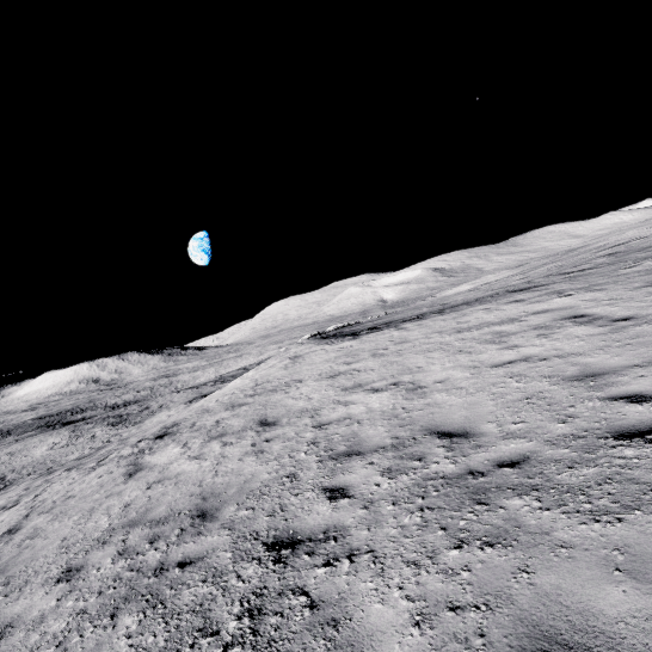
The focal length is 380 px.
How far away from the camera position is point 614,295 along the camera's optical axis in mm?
9700

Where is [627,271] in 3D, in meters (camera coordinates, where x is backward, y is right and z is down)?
(-11.96, 9.90, -1.74)

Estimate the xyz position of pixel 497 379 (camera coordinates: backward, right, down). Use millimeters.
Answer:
(-7279, 3373, 1062)

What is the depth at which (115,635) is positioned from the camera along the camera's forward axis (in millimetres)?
3887

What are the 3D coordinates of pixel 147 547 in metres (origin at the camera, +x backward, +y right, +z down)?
(-5.68, -2.57, 3.24)

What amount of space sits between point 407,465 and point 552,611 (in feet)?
9.74

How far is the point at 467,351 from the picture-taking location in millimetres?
9789

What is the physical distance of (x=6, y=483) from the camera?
37354mm

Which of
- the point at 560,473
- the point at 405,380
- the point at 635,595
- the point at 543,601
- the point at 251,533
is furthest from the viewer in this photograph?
the point at 405,380

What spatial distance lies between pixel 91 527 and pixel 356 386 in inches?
254

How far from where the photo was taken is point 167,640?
353cm

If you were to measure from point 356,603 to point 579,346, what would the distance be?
6.67 meters

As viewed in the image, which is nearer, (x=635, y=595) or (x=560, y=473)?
(x=635, y=595)

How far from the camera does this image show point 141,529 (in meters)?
6.44

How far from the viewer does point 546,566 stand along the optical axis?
266cm

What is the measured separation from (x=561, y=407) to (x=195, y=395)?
5759cm

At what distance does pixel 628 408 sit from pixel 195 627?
537 cm

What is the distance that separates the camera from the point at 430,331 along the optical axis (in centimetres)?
1355

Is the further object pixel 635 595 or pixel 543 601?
pixel 543 601

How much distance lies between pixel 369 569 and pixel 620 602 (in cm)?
194

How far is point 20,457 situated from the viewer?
5011 centimetres

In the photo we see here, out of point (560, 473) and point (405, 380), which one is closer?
point (560, 473)

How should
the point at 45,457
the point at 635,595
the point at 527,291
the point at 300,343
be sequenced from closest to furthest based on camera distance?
the point at 635,595
the point at 527,291
the point at 300,343
the point at 45,457
